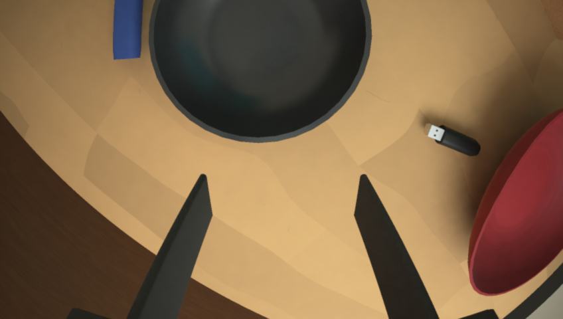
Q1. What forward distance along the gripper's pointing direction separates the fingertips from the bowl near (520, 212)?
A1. 5.3 cm.

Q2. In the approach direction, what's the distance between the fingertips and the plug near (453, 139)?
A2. 4.6 cm.

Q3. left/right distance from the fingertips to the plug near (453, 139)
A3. 11.5 cm right.

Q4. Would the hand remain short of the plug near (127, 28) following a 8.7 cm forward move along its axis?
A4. No.

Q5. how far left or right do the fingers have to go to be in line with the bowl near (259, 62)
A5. 1.4 cm left.

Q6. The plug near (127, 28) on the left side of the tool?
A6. Yes.

